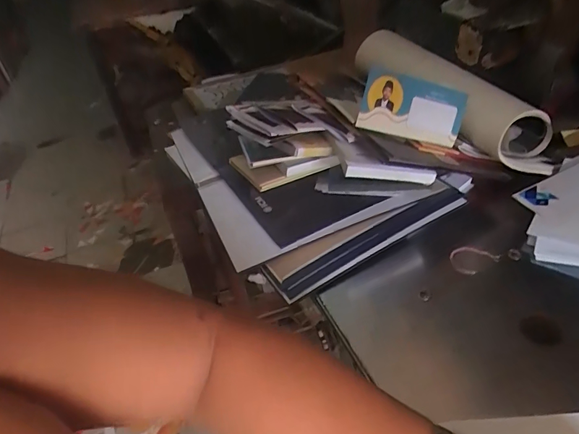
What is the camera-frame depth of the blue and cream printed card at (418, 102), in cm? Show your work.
Edges: (362, 98), (461, 124)
True size across the line of sight ~ 12.7 cm
Size in pixels = sqrt((461 - 362)**2 + (124 - 98)**2) = 102 px
Focal length ~ 420 px
Depth = focal length * true size / size in pixels = 420 * 12.7 / 102 = 52.3 cm
